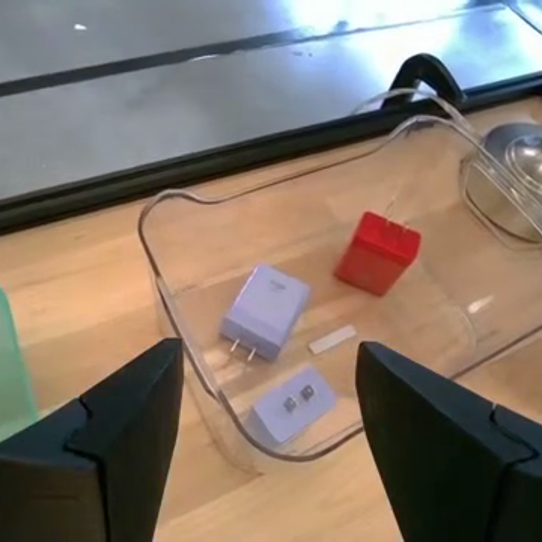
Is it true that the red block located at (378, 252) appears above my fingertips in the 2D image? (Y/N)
Y

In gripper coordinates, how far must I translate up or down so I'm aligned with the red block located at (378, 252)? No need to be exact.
down by 5 centimeters

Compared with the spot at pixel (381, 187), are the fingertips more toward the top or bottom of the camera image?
bottom

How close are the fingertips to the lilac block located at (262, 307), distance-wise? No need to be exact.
23 centimeters

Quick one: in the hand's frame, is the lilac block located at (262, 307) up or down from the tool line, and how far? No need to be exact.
down by 8 centimeters

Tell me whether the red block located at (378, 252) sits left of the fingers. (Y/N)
N

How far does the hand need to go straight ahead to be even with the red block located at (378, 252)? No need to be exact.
24 centimeters

